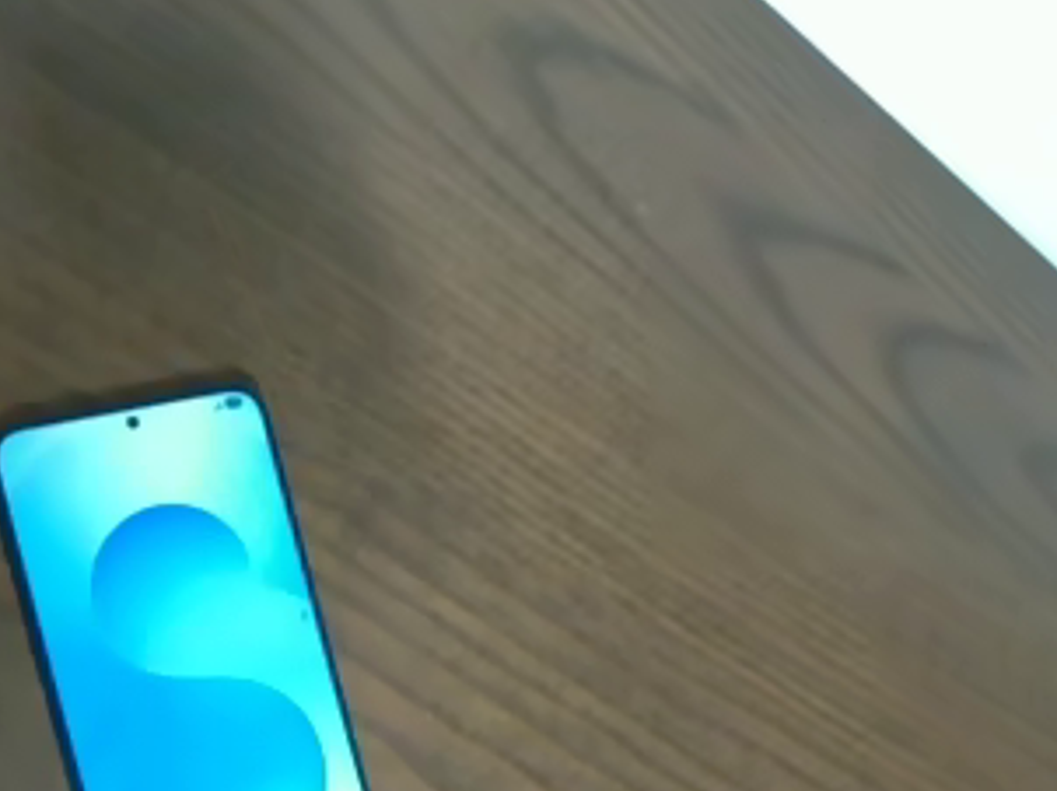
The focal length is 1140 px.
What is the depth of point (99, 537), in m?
0.286
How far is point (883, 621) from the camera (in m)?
0.450
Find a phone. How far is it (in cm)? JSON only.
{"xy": [152, 530], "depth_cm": 29.3}
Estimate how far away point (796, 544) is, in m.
0.429
